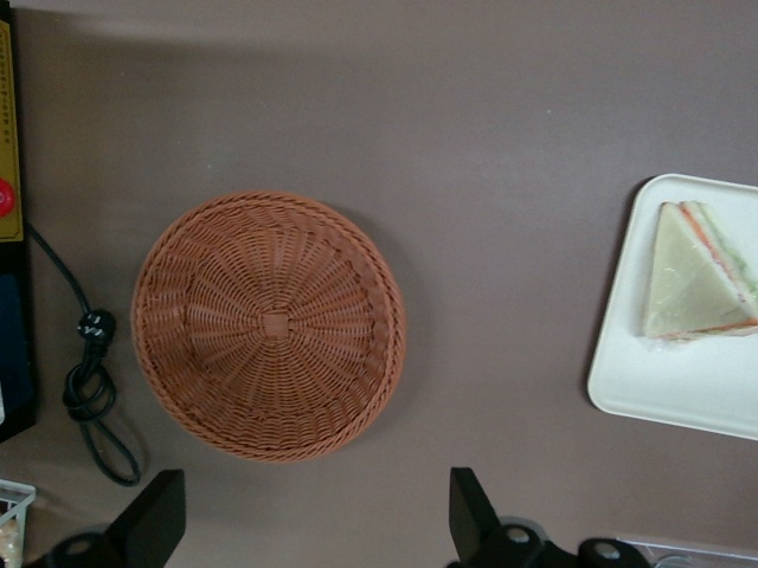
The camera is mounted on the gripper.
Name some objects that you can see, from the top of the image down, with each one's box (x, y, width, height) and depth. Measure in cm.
white rectangular plate: [589, 174, 169, 266]; 51.2 cm
brown wicker basket: [131, 192, 274, 270]; 52.3 cm
triangular sandwich: [643, 201, 115, 139]; 45.6 cm

